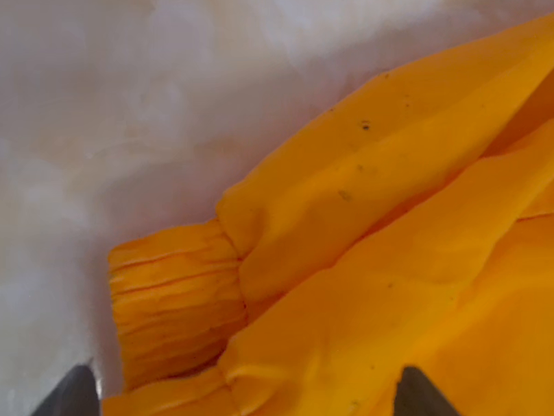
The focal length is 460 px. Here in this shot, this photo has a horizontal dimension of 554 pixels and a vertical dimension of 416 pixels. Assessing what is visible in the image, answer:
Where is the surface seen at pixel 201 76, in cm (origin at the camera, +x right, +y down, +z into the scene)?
(-2.8, -4.5, 16.2)

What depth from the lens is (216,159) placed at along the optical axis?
0.560 feet

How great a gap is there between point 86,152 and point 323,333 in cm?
9.4

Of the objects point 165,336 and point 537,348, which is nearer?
point 165,336

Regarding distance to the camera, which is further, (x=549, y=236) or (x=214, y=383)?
(x=549, y=236)

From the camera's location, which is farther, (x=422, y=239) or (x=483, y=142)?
(x=483, y=142)

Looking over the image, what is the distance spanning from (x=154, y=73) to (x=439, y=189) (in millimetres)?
108

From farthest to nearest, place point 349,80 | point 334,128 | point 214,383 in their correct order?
point 349,80 → point 334,128 → point 214,383

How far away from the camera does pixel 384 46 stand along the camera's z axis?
0.19m

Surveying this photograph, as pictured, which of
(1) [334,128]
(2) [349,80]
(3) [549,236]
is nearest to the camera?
(1) [334,128]

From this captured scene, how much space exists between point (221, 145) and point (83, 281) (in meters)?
0.07

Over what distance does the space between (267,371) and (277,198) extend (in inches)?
1.84

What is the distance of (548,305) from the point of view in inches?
8.70

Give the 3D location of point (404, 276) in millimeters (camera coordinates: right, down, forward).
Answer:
(38, 18, 147)

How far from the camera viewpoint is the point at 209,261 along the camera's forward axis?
5.92 inches

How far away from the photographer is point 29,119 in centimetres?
14.4

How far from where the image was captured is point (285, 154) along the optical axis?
0.506 feet

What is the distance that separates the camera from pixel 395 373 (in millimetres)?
156

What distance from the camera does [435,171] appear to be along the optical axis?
0.542 feet

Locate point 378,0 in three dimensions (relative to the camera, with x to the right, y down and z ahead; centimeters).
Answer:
(4.2, -8.1, 18.3)

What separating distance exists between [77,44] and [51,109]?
0.072 feet

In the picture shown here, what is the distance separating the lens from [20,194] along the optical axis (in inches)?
5.84

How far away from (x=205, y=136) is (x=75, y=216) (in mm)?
52
